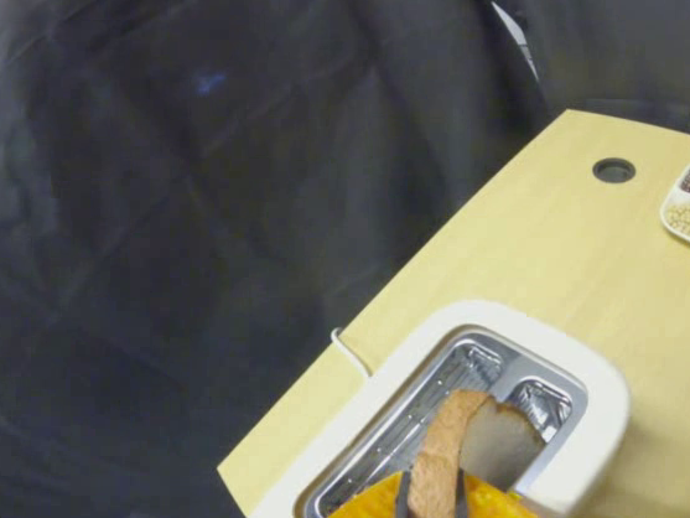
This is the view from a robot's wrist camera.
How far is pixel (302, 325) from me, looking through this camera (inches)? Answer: Roughly 28.2 in.
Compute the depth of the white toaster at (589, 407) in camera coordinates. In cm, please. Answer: The camera is 12.4 cm from the white toaster at (589, 407).
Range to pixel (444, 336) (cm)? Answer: Estimated at 19.2 cm.
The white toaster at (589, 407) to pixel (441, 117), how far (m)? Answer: Best guess: 0.640 m.
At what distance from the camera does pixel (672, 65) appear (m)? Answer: Roughly 0.380 m from the viewpoint.
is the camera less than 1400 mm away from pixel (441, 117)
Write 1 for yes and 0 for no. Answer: 1
